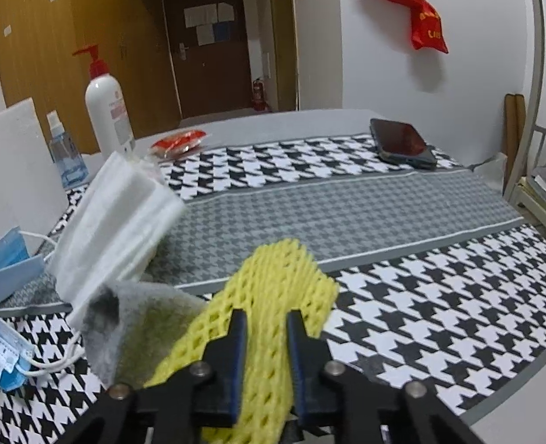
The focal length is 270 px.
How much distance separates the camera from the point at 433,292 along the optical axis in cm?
15.0

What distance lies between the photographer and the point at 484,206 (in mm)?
224

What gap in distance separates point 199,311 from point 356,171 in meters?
0.231

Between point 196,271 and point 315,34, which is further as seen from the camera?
point 315,34

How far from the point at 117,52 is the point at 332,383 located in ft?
6.864

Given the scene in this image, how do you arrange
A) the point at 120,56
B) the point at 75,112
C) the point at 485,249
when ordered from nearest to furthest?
the point at 485,249, the point at 75,112, the point at 120,56

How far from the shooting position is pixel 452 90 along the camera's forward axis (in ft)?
3.902

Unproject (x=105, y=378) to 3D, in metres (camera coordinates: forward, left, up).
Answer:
(0.095, 0.082, -0.074)

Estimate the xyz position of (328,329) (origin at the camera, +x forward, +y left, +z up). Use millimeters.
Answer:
(138, -31, -59)

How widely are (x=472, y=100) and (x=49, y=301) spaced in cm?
199.5

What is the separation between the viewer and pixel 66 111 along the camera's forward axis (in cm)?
102.9

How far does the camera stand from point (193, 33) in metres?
2.830

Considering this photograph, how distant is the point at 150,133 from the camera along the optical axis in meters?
2.105

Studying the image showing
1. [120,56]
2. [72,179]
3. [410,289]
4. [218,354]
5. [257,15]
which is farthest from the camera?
[257,15]

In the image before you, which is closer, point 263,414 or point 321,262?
point 263,414

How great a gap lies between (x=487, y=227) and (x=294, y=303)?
0.215 meters

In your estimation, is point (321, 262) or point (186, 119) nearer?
point (321, 262)

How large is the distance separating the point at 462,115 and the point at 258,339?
184.3cm

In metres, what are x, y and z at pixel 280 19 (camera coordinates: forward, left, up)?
(2.061, -0.081, 1.974)

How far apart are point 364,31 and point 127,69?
5.304 feet

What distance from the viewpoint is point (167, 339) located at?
10.6 cm

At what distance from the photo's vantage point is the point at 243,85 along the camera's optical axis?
3404 millimetres

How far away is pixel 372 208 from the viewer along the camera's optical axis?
22.7cm
